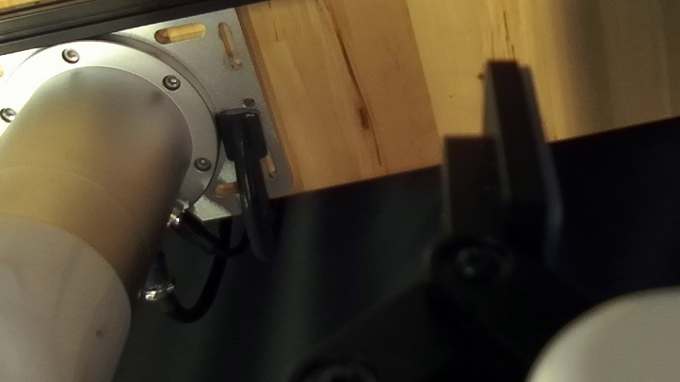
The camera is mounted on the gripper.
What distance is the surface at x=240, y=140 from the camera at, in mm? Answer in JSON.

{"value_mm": 520}

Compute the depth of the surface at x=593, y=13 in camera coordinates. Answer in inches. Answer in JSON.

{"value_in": 18.8}

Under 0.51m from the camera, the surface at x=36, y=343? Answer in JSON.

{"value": true}

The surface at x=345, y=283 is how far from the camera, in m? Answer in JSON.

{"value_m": 0.770}

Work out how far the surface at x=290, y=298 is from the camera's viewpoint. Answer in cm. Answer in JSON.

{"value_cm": 76.6}

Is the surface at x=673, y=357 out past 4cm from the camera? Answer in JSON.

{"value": true}

